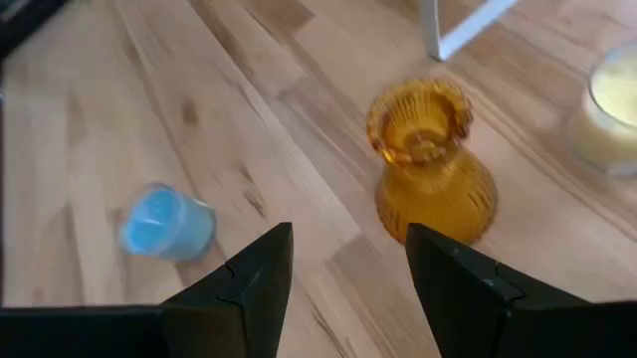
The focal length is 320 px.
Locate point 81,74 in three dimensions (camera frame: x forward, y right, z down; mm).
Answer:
(433, -329, -145)

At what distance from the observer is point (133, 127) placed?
34.0cm

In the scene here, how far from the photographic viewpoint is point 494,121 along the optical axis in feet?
0.688

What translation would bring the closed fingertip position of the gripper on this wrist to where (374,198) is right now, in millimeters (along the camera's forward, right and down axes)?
(109, 23, -7)

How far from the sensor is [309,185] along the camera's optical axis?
0.785 feet

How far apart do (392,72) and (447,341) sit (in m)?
0.213

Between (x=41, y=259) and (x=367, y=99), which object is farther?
(x=41, y=259)

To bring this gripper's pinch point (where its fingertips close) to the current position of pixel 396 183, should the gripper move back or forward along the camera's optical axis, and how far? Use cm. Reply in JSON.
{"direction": "forward", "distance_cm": 6.6}

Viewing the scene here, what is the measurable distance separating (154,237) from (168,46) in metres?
0.260

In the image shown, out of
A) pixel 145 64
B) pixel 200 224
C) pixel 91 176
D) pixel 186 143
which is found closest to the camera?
pixel 200 224

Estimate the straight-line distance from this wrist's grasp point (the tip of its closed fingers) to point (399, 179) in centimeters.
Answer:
7.0

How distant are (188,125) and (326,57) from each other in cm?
14.6

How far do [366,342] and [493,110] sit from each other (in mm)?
167

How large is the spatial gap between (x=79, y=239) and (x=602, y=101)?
40.5 centimetres

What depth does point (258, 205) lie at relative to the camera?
0.814 ft

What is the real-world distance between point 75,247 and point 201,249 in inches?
6.16

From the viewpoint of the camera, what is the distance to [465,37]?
0.238 meters

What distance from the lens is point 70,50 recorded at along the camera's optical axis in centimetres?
47.4

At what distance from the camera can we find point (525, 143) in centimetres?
19.8

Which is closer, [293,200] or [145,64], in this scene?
[293,200]

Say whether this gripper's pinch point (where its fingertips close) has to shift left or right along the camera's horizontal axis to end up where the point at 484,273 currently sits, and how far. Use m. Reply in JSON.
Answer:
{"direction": "right", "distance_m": 0.024}

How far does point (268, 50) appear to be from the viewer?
310 millimetres

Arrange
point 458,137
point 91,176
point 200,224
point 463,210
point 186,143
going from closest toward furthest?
point 458,137
point 463,210
point 200,224
point 186,143
point 91,176

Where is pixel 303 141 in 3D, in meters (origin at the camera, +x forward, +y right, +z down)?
(0.256, -0.017, -0.031)

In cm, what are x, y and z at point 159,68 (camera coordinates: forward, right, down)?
(36.7, -18.8, -12.9)

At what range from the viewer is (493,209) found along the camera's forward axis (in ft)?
0.595
